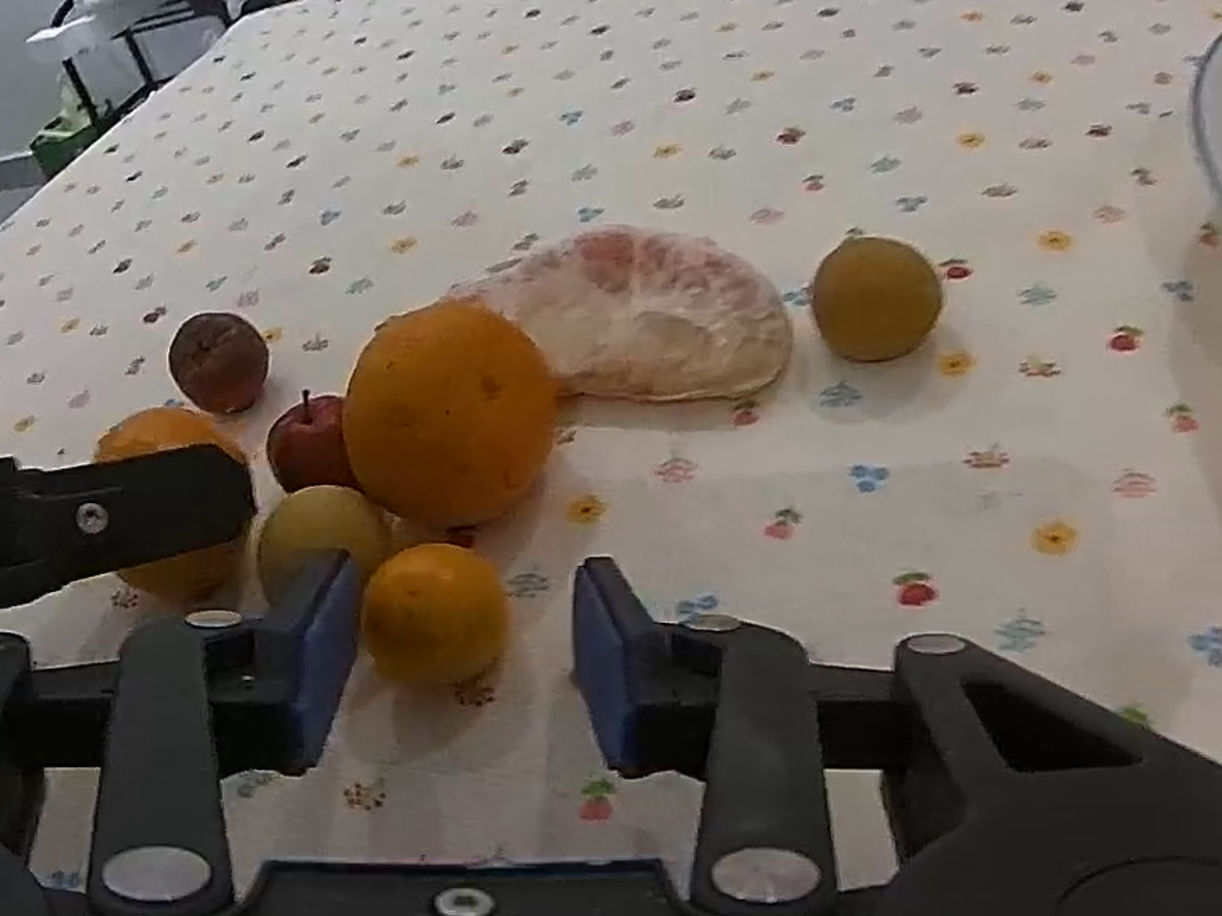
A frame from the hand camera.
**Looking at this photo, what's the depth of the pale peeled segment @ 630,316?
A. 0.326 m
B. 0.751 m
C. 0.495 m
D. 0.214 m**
D. 0.214 m

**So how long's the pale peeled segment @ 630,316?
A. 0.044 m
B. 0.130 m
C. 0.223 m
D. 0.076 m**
D. 0.076 m

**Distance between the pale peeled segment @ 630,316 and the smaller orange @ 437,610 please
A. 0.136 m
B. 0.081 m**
B. 0.081 m

